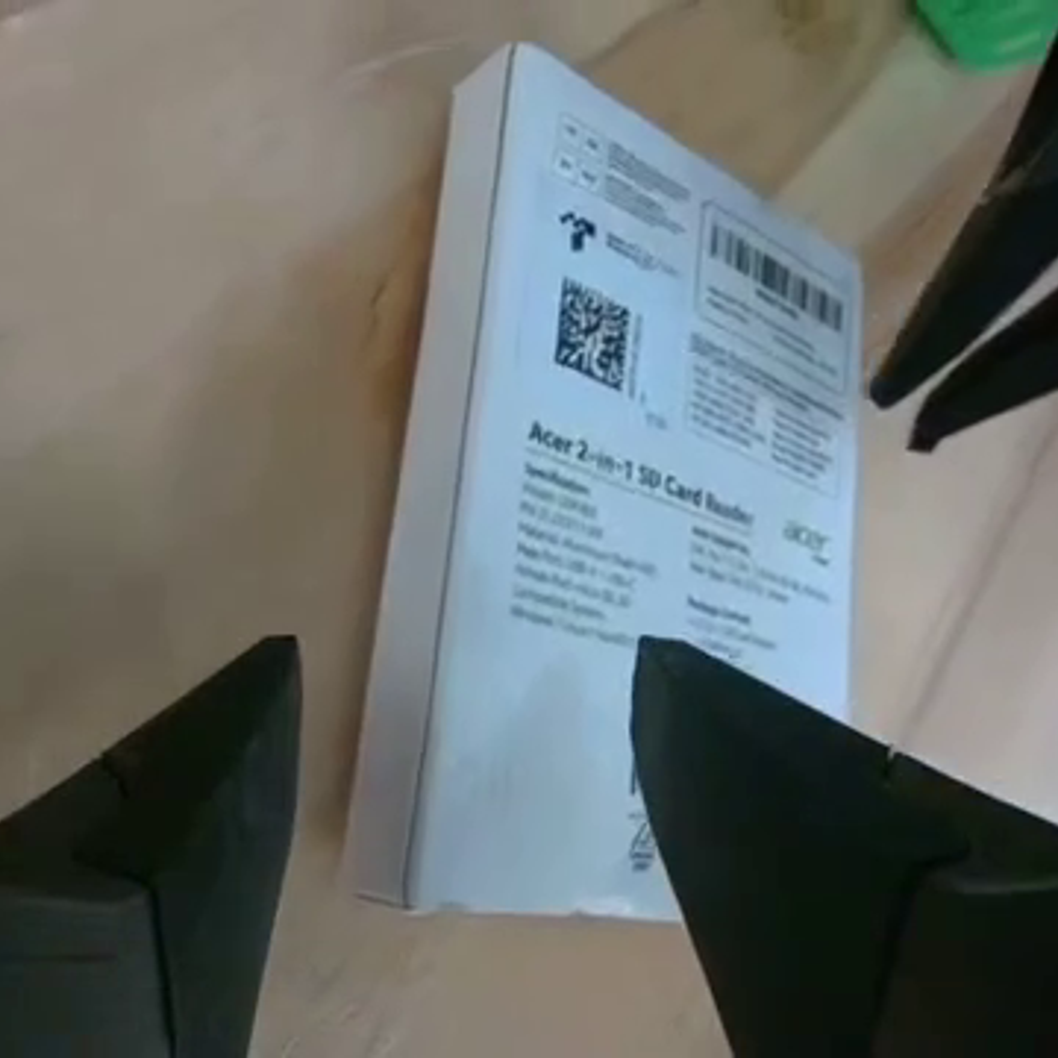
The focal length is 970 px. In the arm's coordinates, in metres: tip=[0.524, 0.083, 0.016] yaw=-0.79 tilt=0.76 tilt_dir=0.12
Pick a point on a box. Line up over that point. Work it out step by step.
Box: pixel (624, 509)
Going straight down, the gripper lands at: (459, 684)
Error right in the image ≈ 0.027 m
Error up in the image ≈ 0.024 m
Image right, in the arm's axes = (cos(yaw), sin(yaw)) = (cos(-0.79), sin(-0.79)) = (0.704, -0.710)
Image up, in the arm's axes = (-sin(yaw), cos(yaw)) = (0.710, 0.704)
Move = error right × image right + error up × image up = 0.027 × (0.704, -0.710) + 0.024 × (0.710, 0.704) = (0.036, -0.002) m
New position = tip + move = (0.524, 0.083) + (0.036, -0.002) = (0.560, 0.081) m
Length of the move = √(0.036² + (-0.002)²) = 0.036 m
Lined up already (within 0.02 m)? 0.036 ≥ 0.02, so no
